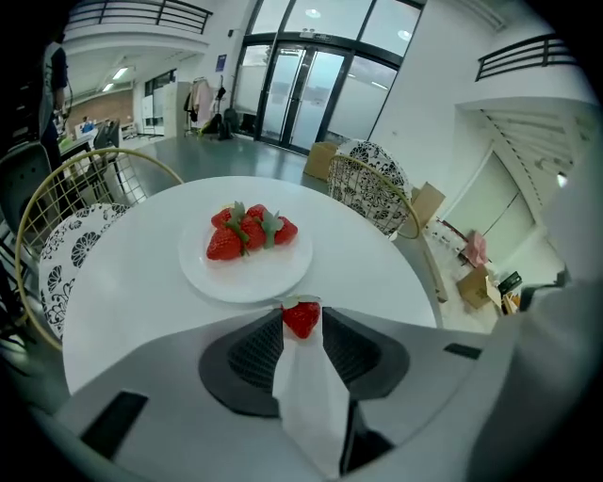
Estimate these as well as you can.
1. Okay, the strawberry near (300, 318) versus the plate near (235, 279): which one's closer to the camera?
The strawberry
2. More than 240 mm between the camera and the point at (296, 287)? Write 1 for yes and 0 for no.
0
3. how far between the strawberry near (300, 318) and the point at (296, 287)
About 4.5 cm
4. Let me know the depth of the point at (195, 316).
About 9.4 cm
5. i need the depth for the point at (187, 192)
About 19.9 cm
